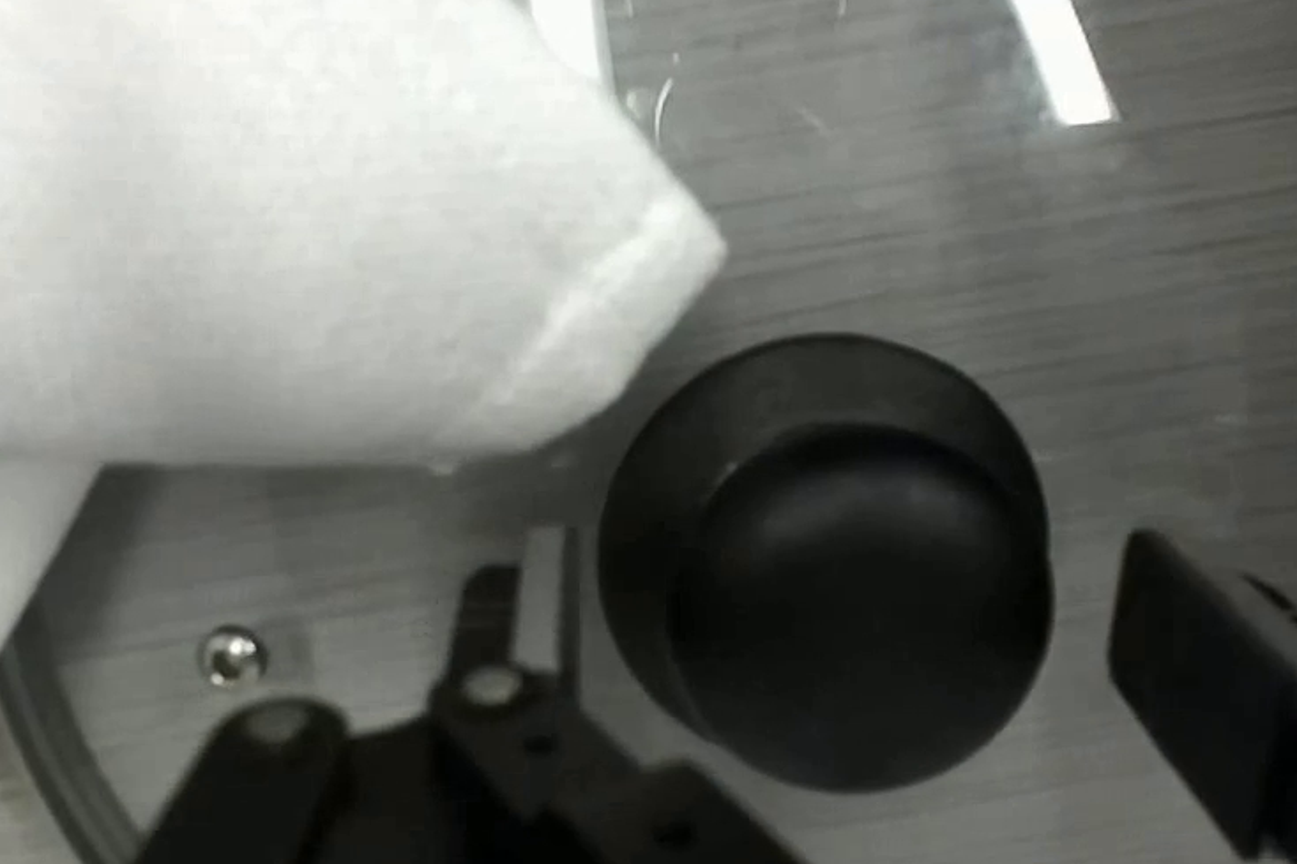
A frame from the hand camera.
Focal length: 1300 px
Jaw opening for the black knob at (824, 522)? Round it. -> 2 inches
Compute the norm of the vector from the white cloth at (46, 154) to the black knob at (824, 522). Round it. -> 3 inches
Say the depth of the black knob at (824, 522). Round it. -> 5 inches
